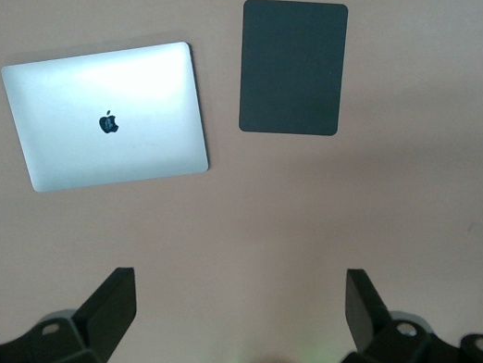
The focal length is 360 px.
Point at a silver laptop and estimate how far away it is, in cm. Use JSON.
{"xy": [106, 118], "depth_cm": 58.6}
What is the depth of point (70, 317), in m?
0.115
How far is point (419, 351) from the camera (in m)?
0.096
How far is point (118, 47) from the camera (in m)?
0.570
